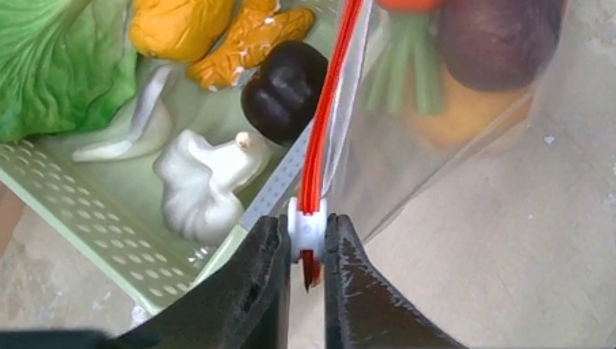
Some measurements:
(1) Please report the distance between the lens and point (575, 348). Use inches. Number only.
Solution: 13.4
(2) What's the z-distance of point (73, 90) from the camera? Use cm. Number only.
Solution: 40.0
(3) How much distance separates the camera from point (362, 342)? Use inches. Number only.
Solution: 2.9
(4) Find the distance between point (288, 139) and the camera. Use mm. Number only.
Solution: 355
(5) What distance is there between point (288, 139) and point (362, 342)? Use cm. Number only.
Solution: 28.5
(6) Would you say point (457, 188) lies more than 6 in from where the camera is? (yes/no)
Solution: Yes.
